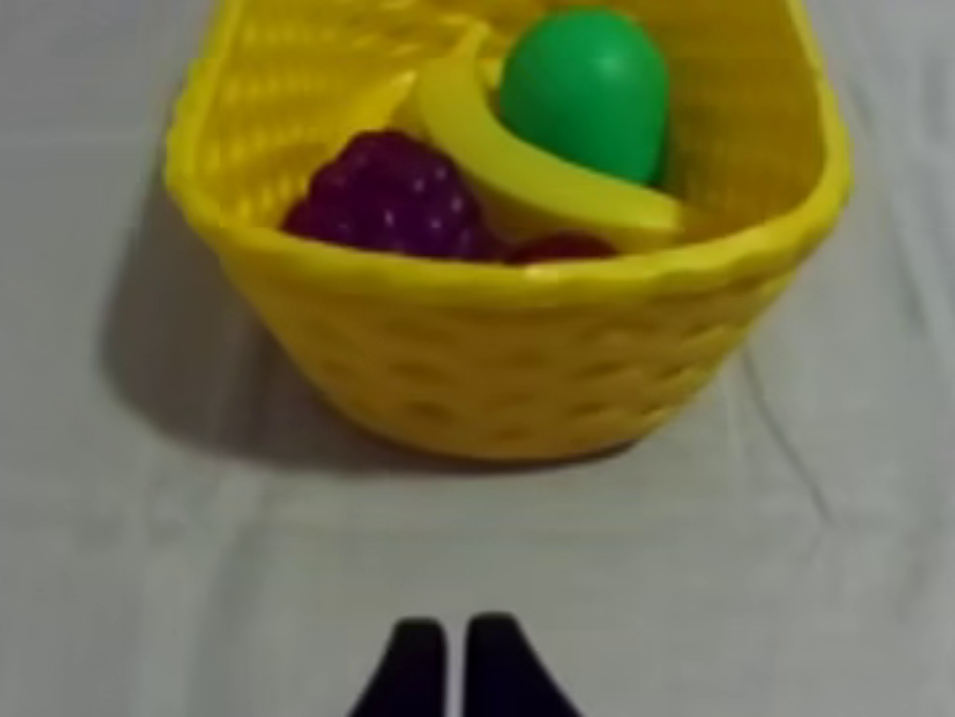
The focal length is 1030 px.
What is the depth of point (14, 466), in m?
0.345
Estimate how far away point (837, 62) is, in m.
0.459
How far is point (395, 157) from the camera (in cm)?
33.5
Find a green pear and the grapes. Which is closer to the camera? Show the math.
Green pear: at (588, 88), depth ≈ 36.7 cm
Grapes: at (390, 194), depth ≈ 32.2 cm
Compare the depths: 32.2 < 36.7
Answer: grapes
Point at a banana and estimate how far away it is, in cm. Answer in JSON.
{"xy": [530, 168], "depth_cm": 36.1}
